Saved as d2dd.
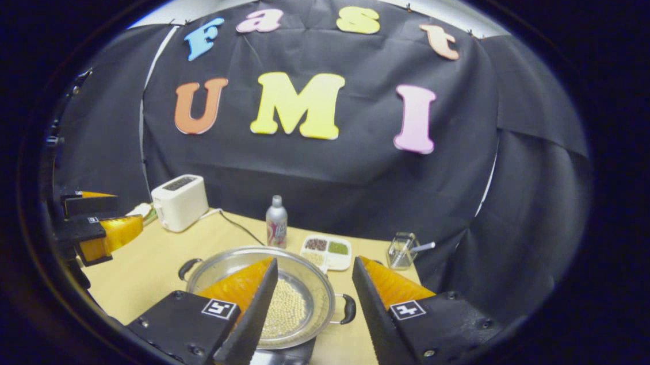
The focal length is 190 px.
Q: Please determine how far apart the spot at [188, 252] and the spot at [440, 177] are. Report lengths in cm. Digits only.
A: 99.9
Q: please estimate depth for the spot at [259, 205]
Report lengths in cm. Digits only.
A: 80.8
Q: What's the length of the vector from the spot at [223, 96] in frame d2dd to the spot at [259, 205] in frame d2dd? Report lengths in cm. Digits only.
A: 61.0
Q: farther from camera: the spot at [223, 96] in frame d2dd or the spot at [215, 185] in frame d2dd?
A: spot at [215, 185] in frame d2dd
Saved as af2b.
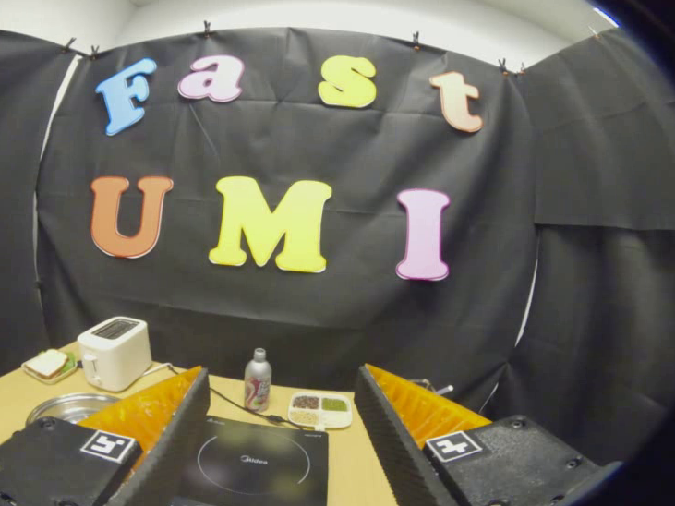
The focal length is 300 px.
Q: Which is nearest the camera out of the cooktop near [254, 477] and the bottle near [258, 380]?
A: cooktop
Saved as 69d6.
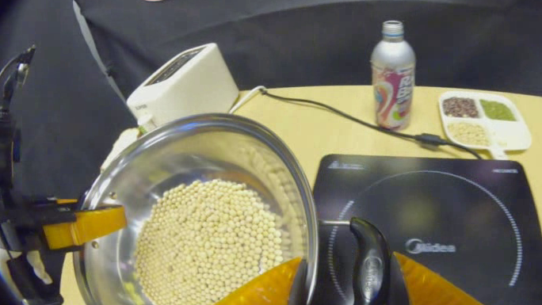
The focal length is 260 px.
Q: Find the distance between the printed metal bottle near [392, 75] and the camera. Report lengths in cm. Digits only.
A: 31.5
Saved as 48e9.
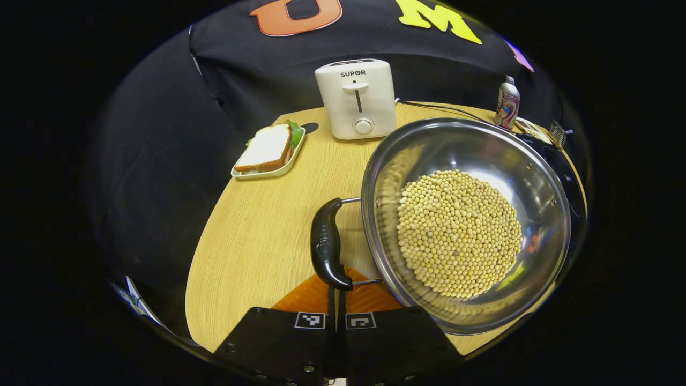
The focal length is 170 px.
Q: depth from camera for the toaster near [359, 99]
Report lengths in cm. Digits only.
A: 21.2
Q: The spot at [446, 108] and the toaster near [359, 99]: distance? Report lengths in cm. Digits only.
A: 29.2
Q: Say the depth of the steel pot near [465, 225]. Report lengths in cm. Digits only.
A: 14.8
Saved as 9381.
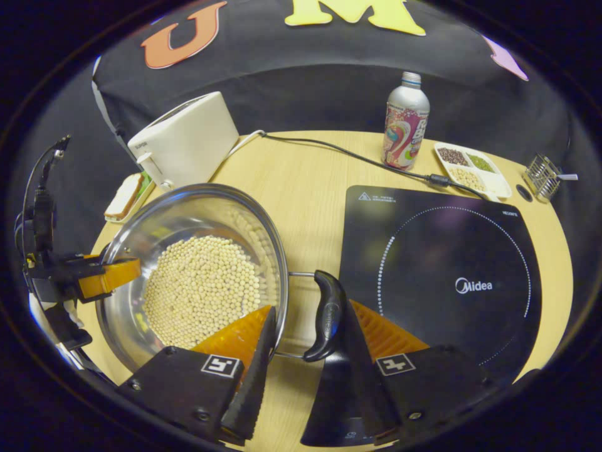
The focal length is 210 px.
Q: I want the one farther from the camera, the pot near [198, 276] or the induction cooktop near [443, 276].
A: pot
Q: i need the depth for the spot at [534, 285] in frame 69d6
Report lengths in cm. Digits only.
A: 10.2
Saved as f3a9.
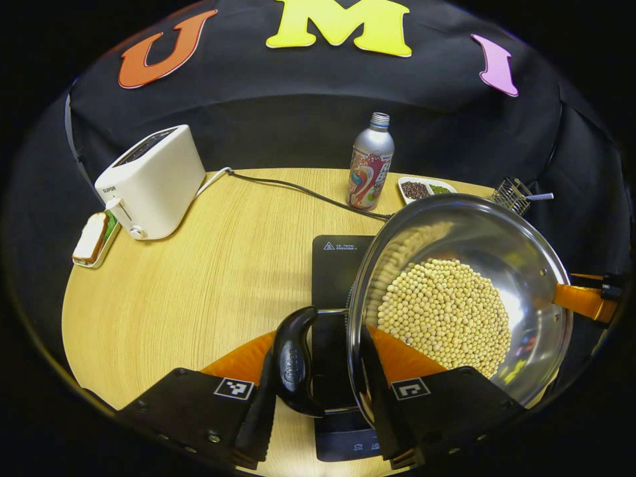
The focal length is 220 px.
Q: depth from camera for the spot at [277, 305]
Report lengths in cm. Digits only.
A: 24.2
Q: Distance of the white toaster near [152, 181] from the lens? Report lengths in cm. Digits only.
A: 23.1
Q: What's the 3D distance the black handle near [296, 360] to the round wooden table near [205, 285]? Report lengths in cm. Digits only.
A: 21.3
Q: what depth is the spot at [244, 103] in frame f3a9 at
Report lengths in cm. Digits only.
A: 37.4
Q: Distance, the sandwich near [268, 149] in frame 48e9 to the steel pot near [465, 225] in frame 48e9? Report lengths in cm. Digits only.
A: 31.6
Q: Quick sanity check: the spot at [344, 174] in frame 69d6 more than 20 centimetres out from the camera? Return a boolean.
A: True
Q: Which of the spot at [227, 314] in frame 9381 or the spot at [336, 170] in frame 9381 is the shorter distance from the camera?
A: spot at [227, 314] in frame 9381
